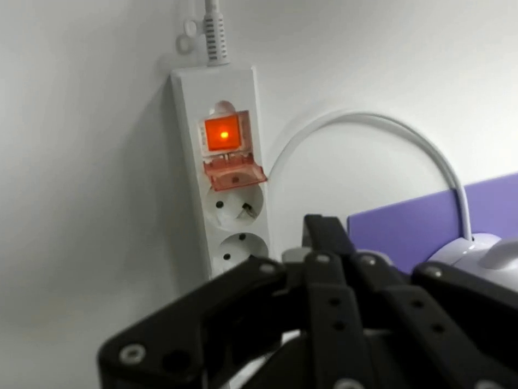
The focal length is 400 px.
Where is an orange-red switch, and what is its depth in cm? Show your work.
Pixel: (224, 138)
Edges: (221, 117), (225, 150)
Size in pixels = √((225 − 221)² + (150 − 117)²) = 33 px
Physical size ≈ 2.0 cm
Depth = focal length × physical size ÷ size in pixels = 400 × 2.0 ÷ 33 = 24.2 cm
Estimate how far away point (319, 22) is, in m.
0.28
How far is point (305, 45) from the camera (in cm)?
28.7
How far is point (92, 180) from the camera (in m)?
0.28
